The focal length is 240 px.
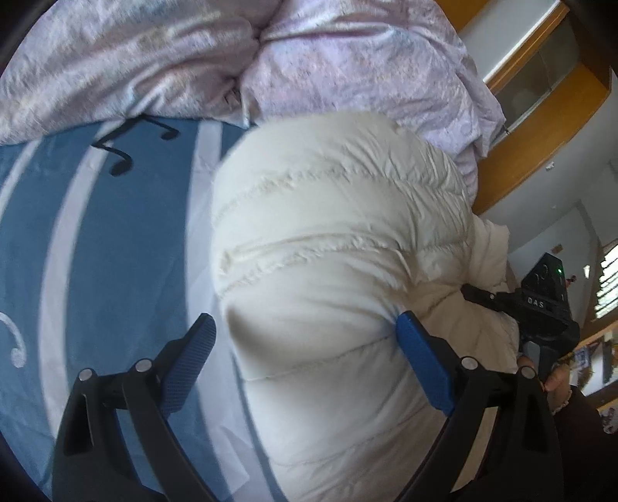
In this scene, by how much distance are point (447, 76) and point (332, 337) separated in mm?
377

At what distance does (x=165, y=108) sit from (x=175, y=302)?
22.1 centimetres

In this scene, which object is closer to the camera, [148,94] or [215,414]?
[215,414]

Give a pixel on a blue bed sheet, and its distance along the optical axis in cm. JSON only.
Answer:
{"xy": [116, 251], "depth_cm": 14.0}

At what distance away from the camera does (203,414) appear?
115 millimetres

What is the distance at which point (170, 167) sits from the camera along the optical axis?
196 millimetres

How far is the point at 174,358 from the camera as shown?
7.1 cm

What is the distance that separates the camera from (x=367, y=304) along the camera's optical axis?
0.11 metres

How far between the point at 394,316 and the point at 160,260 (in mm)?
163

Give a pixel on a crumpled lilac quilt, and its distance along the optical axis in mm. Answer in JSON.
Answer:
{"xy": [309, 58], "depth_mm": 216}

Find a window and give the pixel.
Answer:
[608,286]

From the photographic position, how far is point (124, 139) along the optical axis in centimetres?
18.3

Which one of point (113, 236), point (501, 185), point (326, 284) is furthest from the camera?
point (501, 185)

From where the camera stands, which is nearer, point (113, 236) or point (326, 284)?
point (326, 284)

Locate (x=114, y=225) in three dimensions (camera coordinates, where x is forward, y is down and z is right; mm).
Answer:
(147, -23, -158)

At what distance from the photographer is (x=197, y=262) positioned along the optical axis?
167 millimetres

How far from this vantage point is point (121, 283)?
5.25 inches

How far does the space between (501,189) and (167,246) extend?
1624 mm

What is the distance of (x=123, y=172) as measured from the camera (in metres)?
0.17

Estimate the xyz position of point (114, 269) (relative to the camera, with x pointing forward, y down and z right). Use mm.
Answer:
(134, 12, -144)
